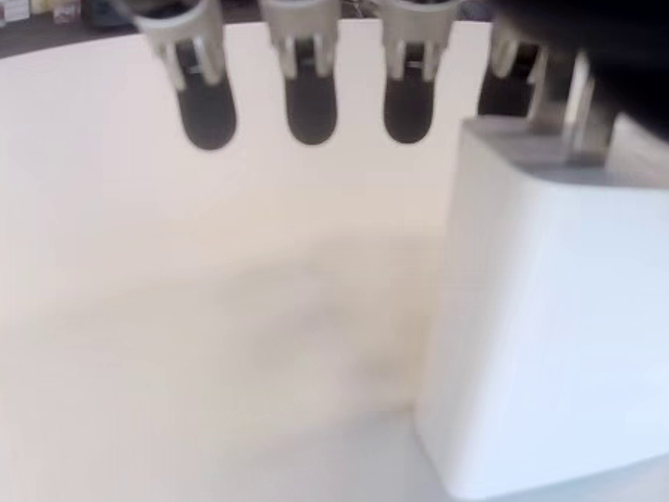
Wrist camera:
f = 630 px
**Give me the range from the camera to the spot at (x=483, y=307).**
8.8 centimetres

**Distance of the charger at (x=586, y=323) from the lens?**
8.6 centimetres

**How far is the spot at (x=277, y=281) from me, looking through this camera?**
16.6 centimetres

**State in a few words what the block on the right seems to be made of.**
Smooth, hard plastic

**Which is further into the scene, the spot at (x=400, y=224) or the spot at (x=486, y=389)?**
The spot at (x=400, y=224)

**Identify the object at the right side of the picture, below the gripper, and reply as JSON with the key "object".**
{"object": "white block with rounded edges, possibly a charger"}

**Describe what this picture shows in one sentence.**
A close-up, slightly blurry view shows dark-tipped robotic fingers hanging above a pale surface, with a white block-shaped object on the right.

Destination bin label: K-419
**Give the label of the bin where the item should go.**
The item should go in the bin labelled K-419.

